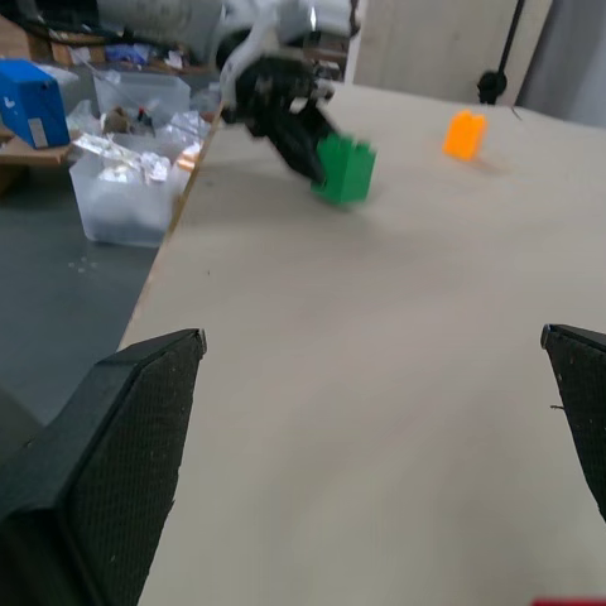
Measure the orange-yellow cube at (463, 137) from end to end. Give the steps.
Real span ≈ 4.8 cm
Opposite edges: (457, 158), (472, 114)
Apparent span = √((472 − 457)² + (158 − 114)²) = 46 px
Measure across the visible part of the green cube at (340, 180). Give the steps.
Real span ≈ 4.9 cm
Opposite edges: (335, 205), (349, 138)
Apparent span = √((349 − 335)² + (205 − 138)²) = 68 px
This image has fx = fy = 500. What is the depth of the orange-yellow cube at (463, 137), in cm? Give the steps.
Depth = focal length × real span / apparent span = 500 × 4.8 / 46 = 52.2 cm
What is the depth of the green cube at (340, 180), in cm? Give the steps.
Depth = focal length × real span / apparent span = 500 × 4.9 / 68 = 36.0 cm
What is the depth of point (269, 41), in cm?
35.3
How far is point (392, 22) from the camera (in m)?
1.00
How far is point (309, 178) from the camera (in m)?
0.36
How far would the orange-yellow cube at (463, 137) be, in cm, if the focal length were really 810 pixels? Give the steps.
Depth = focal length × real span / apparent span = 810 × 4.8 / 46 = 84.5 cm
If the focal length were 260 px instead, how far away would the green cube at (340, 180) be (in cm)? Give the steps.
Depth = focal length × real span / apparent span = 260 × 4.9 / 68 = 18.7 cm
